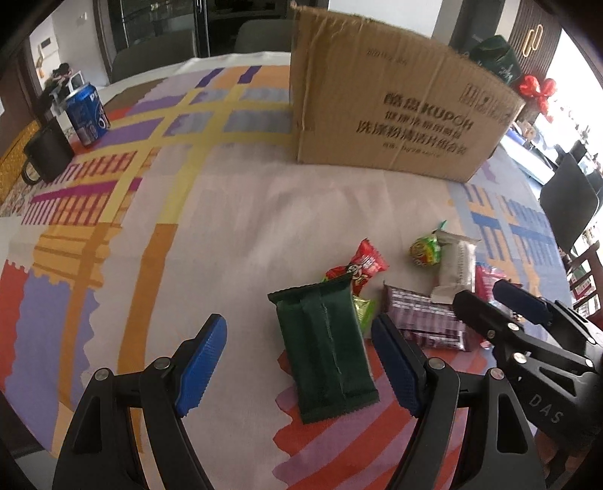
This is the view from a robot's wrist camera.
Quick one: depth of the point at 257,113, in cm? Close to 26.5 centimeters.
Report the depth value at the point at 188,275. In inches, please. Approximately 6.2 inches.
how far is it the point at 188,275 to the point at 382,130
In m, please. Estimated: 0.203 meters.
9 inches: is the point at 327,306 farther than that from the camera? No.
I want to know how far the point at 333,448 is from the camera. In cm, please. Roughly 11.1 centimeters.
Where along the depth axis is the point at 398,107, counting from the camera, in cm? 15.2 centimeters, roughly.
